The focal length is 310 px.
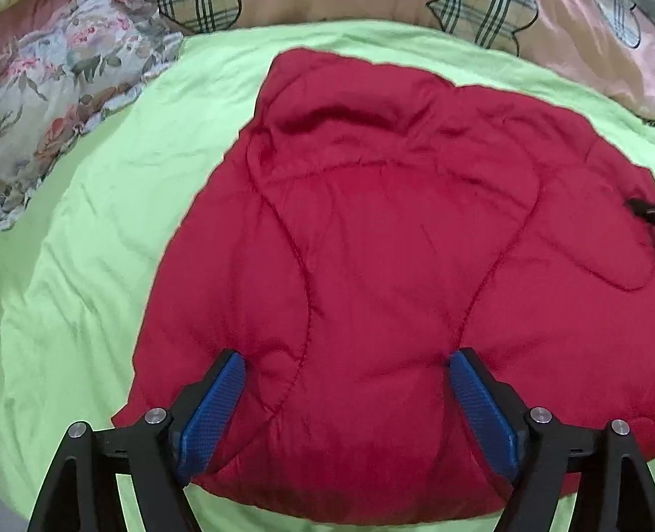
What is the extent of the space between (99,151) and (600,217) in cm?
55.6

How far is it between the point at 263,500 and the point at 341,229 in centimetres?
12.6

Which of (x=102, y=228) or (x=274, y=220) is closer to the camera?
(x=274, y=220)

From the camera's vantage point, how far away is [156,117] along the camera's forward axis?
0.359 meters

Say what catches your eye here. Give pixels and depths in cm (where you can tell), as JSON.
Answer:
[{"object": "flowered pillow", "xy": [51, 93]}, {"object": "red quilted jacket", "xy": [402, 279], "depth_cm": 13.0}]

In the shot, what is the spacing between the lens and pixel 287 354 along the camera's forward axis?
12.0cm

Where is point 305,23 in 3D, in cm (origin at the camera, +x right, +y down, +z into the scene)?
(-4.4, -41.6, 41.6)

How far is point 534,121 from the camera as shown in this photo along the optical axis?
197 millimetres

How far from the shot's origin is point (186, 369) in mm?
115

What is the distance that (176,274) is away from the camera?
0.454 feet

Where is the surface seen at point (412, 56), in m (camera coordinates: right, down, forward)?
(0.131, -0.333, 0.399)

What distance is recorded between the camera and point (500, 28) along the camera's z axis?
36.6cm

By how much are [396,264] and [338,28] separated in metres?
0.463

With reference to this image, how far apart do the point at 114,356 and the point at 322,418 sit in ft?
0.621

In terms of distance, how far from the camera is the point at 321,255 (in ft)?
0.451

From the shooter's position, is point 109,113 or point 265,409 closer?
point 265,409

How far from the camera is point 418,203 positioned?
152 mm

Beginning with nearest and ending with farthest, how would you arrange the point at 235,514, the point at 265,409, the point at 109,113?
the point at 265,409 < the point at 235,514 < the point at 109,113
